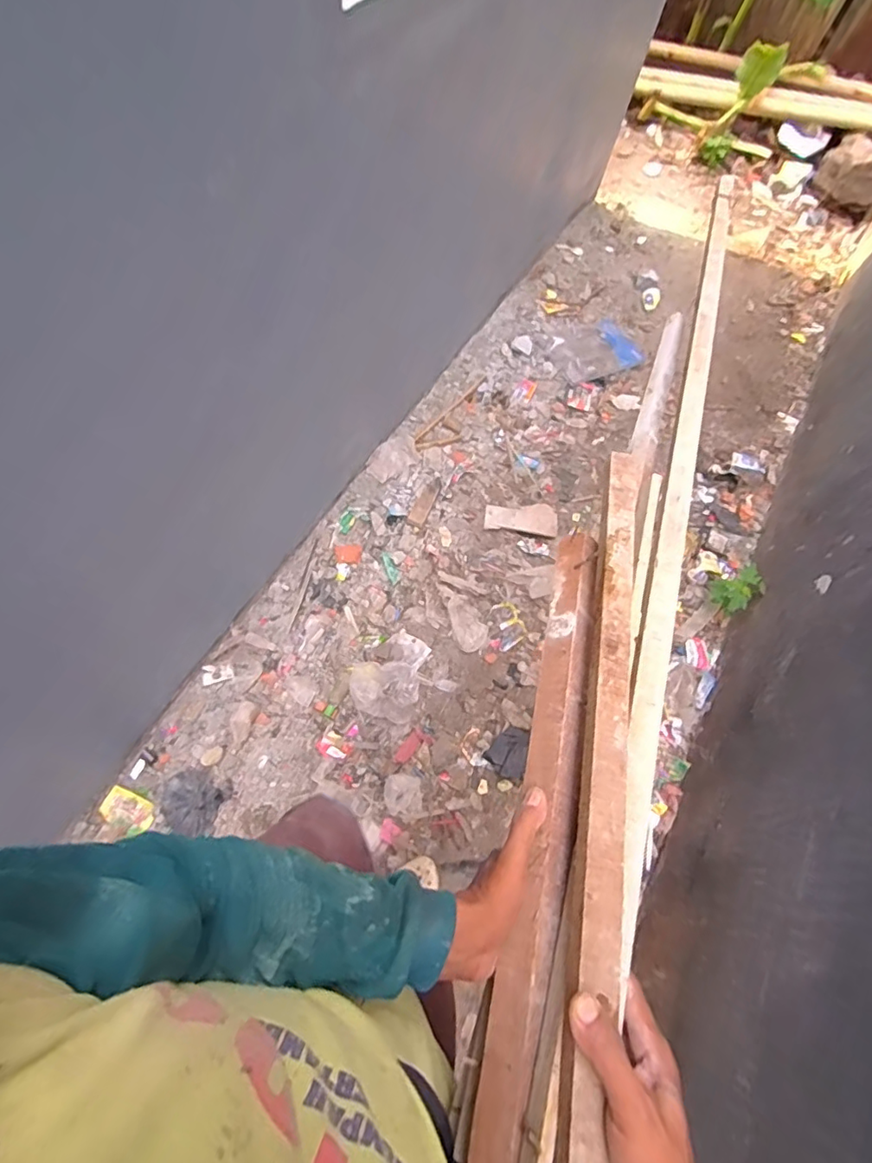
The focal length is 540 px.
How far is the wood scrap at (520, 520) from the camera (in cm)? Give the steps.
Edge pixels: (484, 513), (557, 522)
Physical size ~ 24.3 cm
Size in the image = sqrt((557 - 484)**2 + (522 - 513)**2) = 74 px
Depth = focal length * physical size / size in the image = 540 * 24.3 / 74 = 177.3 cm
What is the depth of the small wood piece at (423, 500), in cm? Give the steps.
Edge pixels: (438, 477), (413, 526)
Physical size ~ 17.7 cm
Size in the image = sqrt((438 - 413)**2 + (526 - 477)**2) = 55 px
Depth = focal length * physical size / size in the image = 540 * 17.7 / 55 = 173.8 cm
